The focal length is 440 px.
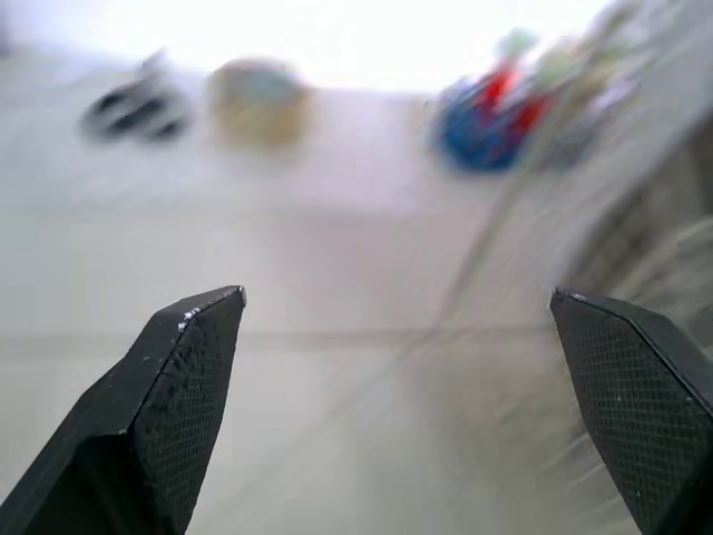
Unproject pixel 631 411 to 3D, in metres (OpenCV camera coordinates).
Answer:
(0.045, 0.025, 0.072)

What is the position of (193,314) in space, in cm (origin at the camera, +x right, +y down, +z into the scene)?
(-2.9, 0.9, 7.6)

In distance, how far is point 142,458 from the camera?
0.057 m

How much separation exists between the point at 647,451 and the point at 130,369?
0.080 m

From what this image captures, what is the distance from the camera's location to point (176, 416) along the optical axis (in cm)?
6.6

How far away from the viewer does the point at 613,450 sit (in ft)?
0.253

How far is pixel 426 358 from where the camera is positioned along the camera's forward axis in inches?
11.84

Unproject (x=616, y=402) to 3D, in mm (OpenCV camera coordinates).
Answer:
(45, 25, 77)

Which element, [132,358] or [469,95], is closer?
[132,358]

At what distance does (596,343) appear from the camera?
84 mm

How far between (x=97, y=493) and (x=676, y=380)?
0.266 ft

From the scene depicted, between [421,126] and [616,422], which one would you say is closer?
[616,422]

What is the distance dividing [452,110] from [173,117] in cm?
30.2

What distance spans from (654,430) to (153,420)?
0.074 meters

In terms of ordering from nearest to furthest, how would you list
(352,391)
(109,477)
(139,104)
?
(109,477), (352,391), (139,104)

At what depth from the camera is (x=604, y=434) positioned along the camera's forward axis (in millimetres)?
80

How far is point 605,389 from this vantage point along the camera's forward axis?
80mm

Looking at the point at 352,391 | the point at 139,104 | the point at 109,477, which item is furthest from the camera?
the point at 139,104

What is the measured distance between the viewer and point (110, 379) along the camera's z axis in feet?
0.206

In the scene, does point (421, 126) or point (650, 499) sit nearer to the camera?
point (650, 499)

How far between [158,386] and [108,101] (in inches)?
19.28

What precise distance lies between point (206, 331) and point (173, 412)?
0.017m

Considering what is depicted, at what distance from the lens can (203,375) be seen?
7.6 centimetres
